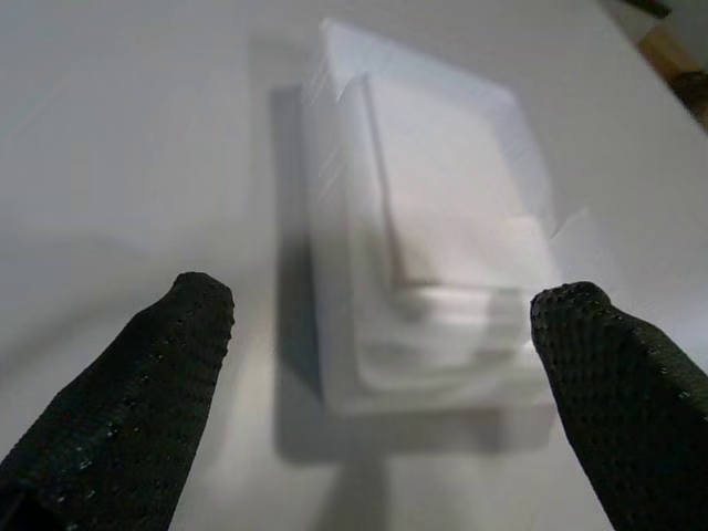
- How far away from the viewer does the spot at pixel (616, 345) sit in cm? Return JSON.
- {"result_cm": 7.4}
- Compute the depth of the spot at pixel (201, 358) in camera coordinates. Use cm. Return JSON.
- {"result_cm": 8.1}
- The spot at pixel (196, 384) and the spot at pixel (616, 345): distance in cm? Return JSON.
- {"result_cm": 7.2}
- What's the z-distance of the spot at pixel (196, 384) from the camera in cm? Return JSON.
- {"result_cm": 7.8}
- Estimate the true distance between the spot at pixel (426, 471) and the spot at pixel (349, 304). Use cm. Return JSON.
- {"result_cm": 5.0}
